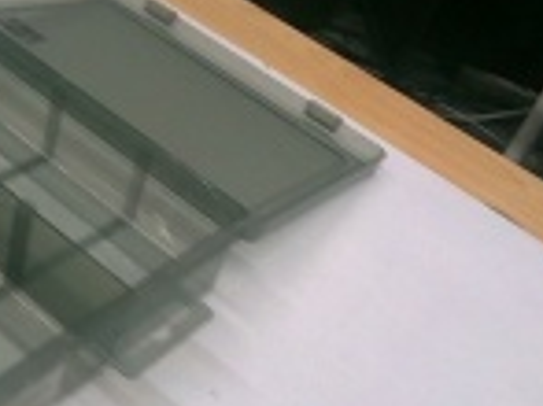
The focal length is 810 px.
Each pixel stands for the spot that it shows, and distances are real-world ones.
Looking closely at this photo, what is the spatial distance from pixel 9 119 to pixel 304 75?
0.722 ft

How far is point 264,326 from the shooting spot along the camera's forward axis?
31.4 cm

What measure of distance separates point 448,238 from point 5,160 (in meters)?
0.212

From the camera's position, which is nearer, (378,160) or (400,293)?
(400,293)

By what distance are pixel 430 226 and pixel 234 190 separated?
10.2 centimetres

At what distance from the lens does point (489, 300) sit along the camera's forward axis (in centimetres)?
37.4

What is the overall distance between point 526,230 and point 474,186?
0.040 meters

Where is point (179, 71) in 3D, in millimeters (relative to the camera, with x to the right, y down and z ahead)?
(-50, -70, 425)

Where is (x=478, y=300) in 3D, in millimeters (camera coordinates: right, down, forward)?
(92, 44, 371)

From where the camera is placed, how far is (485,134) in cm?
194.3

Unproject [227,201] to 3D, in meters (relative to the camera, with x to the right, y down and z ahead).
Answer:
(-0.017, -0.001, 0.300)

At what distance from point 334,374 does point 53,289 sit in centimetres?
11.1

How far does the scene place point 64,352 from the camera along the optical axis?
222 millimetres

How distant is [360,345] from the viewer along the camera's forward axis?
12.74 inches

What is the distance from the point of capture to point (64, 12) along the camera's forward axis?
0.420m

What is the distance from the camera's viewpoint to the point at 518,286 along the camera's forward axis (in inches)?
15.34

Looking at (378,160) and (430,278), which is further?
(378,160)

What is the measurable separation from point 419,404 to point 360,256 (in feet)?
0.259

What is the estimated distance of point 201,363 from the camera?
28.9 centimetres

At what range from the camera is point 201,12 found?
0.535 m
